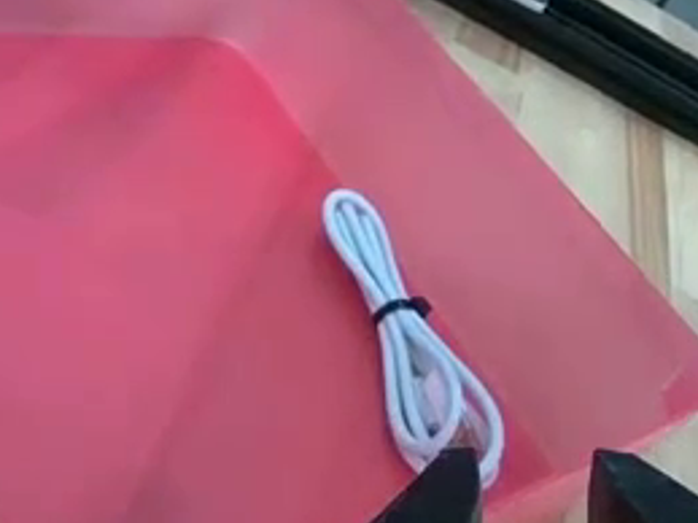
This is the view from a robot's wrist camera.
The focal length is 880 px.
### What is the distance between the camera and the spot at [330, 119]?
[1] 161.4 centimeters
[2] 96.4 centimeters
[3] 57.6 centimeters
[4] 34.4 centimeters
4

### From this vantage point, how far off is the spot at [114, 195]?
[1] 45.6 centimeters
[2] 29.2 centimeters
2

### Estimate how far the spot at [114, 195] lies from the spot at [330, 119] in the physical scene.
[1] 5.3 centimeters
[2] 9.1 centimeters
2

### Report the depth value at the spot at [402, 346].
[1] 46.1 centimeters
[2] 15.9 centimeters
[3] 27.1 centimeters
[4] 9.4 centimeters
3

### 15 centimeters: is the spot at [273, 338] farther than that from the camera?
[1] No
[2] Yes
2

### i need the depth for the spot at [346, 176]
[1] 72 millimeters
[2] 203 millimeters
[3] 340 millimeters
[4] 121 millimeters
3

